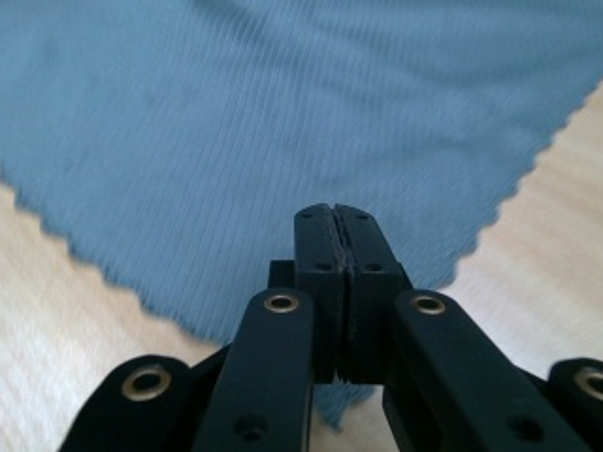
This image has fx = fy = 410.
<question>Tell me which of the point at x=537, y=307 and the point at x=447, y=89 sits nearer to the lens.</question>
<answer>point at x=537, y=307</answer>
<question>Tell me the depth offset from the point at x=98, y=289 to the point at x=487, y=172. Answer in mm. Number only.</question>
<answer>25</answer>
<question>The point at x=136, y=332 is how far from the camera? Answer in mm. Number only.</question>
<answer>109</answer>
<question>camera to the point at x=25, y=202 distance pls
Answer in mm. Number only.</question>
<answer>128</answer>
